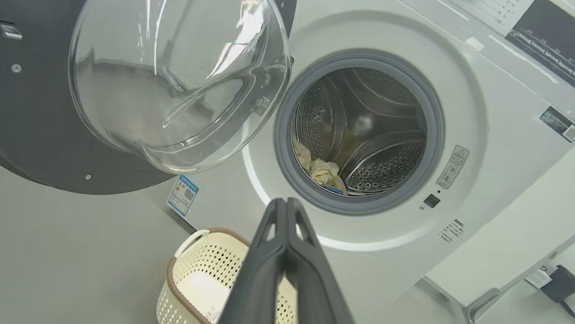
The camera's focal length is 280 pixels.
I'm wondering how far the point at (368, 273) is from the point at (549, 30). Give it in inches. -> 20.9in.
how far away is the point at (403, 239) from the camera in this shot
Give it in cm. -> 57.1cm.
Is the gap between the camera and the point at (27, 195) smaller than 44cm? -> Nope.
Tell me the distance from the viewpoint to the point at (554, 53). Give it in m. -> 0.423m.
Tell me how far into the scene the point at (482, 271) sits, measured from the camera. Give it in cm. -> 115.9cm.
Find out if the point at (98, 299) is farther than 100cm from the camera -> Nope.
